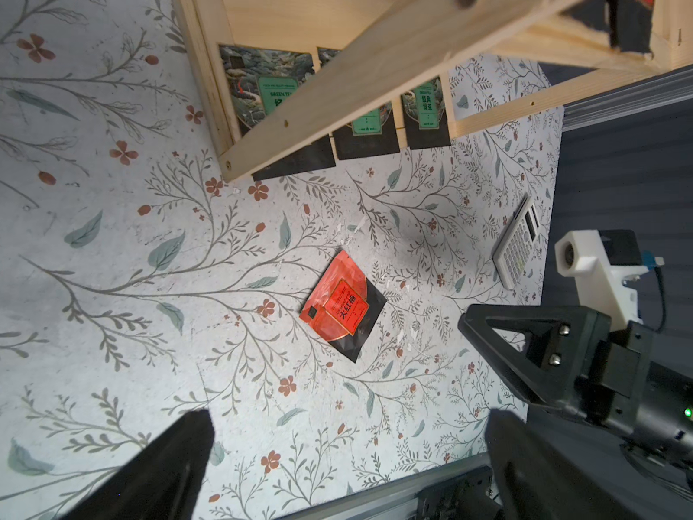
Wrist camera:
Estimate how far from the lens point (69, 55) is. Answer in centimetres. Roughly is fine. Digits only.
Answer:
18
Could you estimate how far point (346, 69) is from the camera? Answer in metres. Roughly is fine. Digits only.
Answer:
0.10
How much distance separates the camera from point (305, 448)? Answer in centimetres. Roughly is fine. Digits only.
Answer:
29
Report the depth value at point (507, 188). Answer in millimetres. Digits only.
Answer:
526
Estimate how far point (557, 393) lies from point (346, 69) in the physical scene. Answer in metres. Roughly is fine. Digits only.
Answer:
0.23
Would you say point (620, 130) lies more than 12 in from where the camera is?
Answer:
yes
